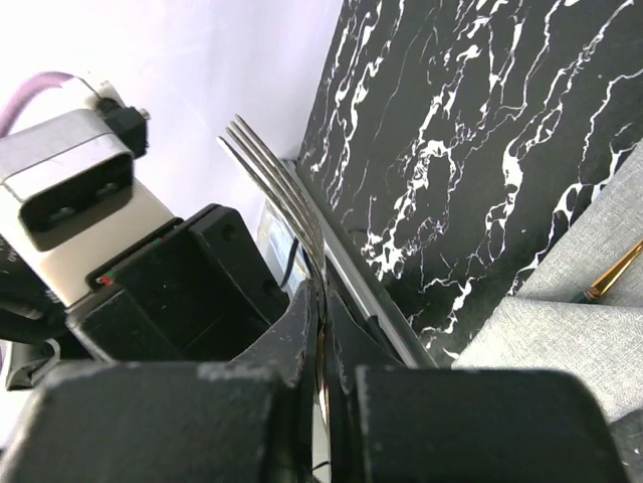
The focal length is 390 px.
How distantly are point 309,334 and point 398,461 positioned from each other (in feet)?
0.226

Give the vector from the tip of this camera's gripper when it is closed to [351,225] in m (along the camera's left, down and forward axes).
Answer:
(-0.032, -0.043, 0.319)

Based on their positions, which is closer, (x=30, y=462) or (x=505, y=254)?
(x=30, y=462)

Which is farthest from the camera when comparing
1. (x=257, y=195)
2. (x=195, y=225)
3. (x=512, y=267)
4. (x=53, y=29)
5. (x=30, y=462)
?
(x=257, y=195)

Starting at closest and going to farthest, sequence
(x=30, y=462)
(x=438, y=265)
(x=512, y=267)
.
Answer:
(x=30, y=462) < (x=512, y=267) < (x=438, y=265)

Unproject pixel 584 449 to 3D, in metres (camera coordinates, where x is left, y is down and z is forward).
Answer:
(-0.020, 0.016, 0.030)

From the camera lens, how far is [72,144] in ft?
0.438

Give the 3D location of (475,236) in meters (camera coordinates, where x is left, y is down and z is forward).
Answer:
(-0.118, -0.007, 0.310)

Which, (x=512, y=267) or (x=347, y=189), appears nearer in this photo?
(x=512, y=267)

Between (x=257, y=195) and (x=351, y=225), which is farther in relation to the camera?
(x=257, y=195)

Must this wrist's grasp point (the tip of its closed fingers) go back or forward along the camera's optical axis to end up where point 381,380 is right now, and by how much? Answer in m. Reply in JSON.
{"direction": "back", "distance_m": 0.116}

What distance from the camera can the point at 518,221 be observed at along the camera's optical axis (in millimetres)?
277

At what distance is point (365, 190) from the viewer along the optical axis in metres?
0.440

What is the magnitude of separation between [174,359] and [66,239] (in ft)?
0.209

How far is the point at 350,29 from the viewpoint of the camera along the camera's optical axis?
0.453m

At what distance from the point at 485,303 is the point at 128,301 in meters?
0.254

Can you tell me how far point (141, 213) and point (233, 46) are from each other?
1.375 ft

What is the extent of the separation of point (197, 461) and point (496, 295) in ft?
0.986

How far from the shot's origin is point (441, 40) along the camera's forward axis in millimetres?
333

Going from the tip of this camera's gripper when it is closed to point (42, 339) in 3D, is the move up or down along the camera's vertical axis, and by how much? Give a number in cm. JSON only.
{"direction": "down", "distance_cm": 3.7}

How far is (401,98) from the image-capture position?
381 millimetres

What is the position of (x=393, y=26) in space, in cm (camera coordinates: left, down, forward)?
(-6.7, -21.6, 38.6)

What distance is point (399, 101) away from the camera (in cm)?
38.3

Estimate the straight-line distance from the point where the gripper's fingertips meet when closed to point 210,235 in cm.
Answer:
5.6

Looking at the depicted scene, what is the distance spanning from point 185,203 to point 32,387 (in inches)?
16.57

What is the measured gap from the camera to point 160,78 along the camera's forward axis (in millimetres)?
504

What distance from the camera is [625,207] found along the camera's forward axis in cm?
20.5
